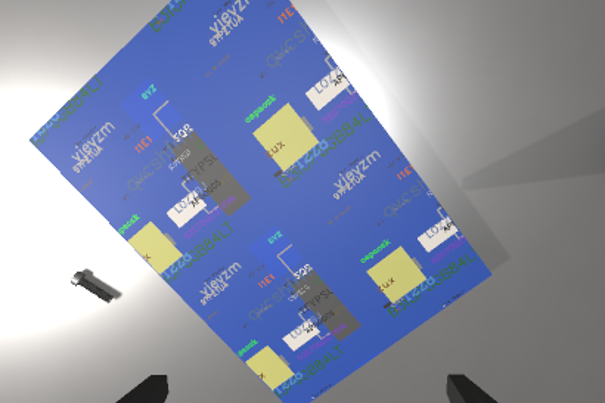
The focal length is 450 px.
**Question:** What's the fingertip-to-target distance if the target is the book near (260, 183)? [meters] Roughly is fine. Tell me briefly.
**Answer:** About 0.12 meters from the book near (260, 183).

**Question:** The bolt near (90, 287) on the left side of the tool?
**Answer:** Yes

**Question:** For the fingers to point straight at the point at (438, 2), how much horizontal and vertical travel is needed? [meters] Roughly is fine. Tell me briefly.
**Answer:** You'd go 0.06 meters right and 0.11 meters up.

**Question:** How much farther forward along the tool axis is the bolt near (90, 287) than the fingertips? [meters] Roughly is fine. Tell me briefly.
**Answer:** The bolt near (90, 287): 0.13 meters.

